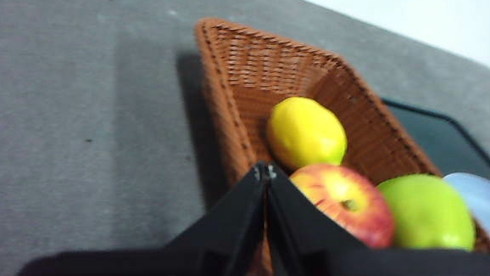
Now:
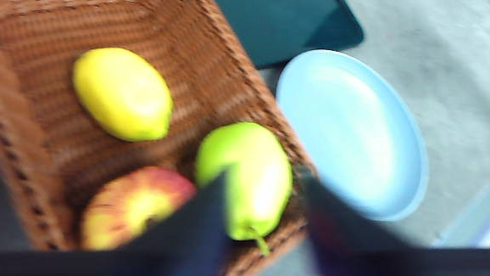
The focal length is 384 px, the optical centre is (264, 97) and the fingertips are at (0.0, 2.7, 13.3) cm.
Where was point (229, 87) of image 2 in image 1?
[392, 164]
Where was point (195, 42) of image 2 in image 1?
[359, 128]
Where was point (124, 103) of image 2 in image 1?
[313, 129]
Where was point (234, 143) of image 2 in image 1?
[414, 182]
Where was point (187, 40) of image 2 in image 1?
[352, 128]
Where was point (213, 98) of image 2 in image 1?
[373, 174]
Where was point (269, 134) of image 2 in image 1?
[448, 186]
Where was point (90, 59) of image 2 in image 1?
[288, 101]
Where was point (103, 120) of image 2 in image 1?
[291, 145]
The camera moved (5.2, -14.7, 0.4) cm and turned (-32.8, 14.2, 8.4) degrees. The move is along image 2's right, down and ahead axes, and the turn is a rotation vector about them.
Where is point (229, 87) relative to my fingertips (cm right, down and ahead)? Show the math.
Same point in image 1: (392, 164)
Lens distortion: small
With the camera's turn undone = (392, 164) rotated by (32.8, -14.2, -8.4) degrees = (288, -77)
Shift in y = -77 - 87 = -164 px
Pixels from centre = -77 - 97 = -174 px
Depth = (focal length × move down - pixels from centre × move ahead) / shift = (384 × (-14.7) - (-174) × 0.4) / (-164) = (-5644.8 - (-69.6)) / (-164) = -5575.2 / (-164) = 34.0 cm
Right of the camera = (x - centre x) × depth / focal length = (229 - 264) × 34.0 / 384 = -3.1 cm
Down from the camera = (y - centre y) × depth / focal length = (87 - 97) × 34.0 / 384 = -0.9 cm
Offset = (right, down, depth) - fingertips = (-3.1, -0.9, 34.0) - (0.0, 2.7, 13.3) = (-3.1, -3.6, 20.7) cm
Between the fingers? no
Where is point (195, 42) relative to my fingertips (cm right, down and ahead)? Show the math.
Same point in image 1: (359, 128)
Lens distortion: small
With the camera's turn undone = (359, 128) rotated by (32.8, -14.2, -8.4) degrees = (252, -116)
Shift in y = -116 - 42 = -158 px
Pixels from centre = -116 - 97 = -213 px
Depth = (focal length × move down - pixels from centre × move ahead) / shift = (384 × (-14.7) - (-213) × 0.4) / (-158) = (-5644.8 - (-85.2)) / (-158) = -5559.6 / (-158) = 35.2 cm
Right of the camera = (x - centre x) × depth / focal length = (195 - 264) × 35.2 / 384 = -6.3 cm
Down from the camera = (y - centre y) × depth / focal length = (42 - 97) × 35.2 / 384 = -5.0 cm
Offset = (right, down, depth) - fingertips = (-6.3, -5.0, 35.2) - (0.0, 2.7, 13.3) = (-6.3, -7.7, 21.9) cm
Between the fingers? no
